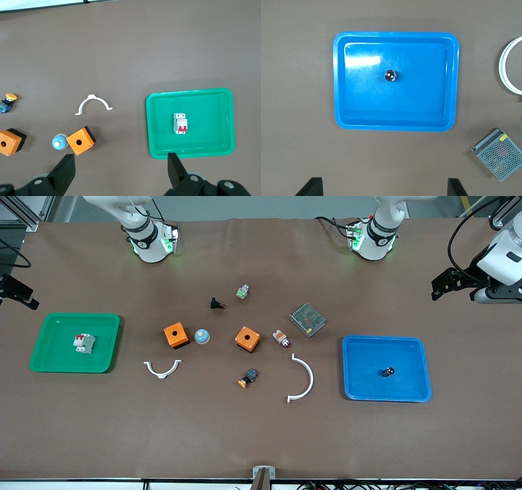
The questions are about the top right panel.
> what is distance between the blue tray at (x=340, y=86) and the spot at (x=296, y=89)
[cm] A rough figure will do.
About 14 centimetres apart.
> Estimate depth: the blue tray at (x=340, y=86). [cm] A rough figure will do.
59 centimetres.
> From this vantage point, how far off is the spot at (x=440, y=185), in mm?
About 625 millimetres from the camera.
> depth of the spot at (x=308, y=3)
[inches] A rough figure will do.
It's roughly 23 inches from the lens.
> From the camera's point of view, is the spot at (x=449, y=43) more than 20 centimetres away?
yes
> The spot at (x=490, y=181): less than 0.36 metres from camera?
no
